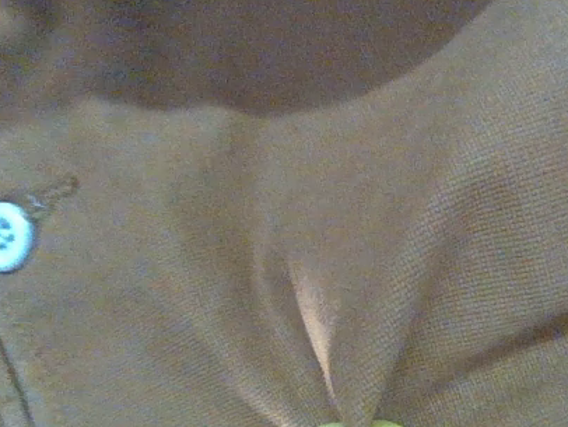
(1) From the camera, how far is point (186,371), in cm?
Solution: 12.5 cm
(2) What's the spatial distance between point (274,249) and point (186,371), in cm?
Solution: 3.4 cm
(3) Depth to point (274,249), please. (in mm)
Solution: 123 mm
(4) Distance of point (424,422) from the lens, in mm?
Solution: 99 mm
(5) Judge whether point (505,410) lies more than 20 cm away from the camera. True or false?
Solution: false
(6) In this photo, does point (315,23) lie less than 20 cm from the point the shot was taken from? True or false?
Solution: true
